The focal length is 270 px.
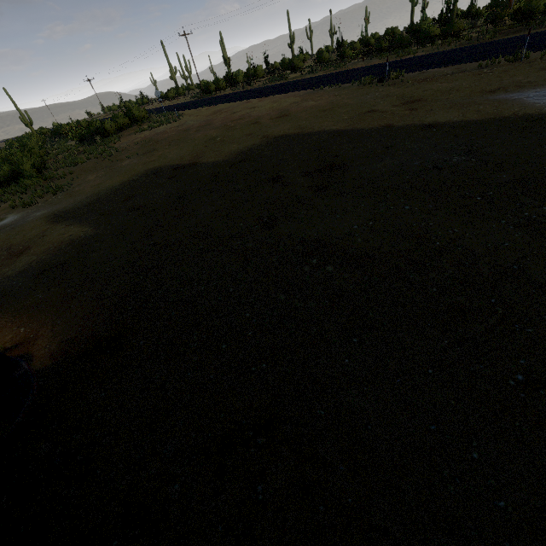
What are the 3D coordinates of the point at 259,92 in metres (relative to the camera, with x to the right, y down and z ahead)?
(-1.34, -18.33, 27.73)

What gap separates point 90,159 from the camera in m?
20.6

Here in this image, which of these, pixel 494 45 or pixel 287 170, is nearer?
pixel 287 170

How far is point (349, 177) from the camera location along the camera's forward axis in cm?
729

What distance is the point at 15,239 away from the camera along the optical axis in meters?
9.72

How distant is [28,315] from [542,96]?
600 inches

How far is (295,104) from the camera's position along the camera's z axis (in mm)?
17875

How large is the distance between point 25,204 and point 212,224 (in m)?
12.5

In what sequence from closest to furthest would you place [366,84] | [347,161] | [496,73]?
[347,161]
[496,73]
[366,84]

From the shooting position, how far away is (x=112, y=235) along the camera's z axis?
7.90 metres

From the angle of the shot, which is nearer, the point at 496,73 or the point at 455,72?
the point at 496,73

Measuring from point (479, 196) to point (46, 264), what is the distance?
1032 centimetres

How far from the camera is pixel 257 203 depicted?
7383mm

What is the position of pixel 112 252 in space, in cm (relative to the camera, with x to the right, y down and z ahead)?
(-412, -54, 699)

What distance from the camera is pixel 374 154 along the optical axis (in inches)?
318

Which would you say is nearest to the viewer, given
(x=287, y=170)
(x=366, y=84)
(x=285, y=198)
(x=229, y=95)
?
(x=285, y=198)

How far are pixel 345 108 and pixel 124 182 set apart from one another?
11334 mm

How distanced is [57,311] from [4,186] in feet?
73.1

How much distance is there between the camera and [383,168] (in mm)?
7152

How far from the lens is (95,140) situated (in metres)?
26.8

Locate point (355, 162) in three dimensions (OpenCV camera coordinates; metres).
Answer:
(2.41, -3.24, 8.00)

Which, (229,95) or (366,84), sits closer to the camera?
(366,84)

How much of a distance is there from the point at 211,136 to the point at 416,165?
519 inches
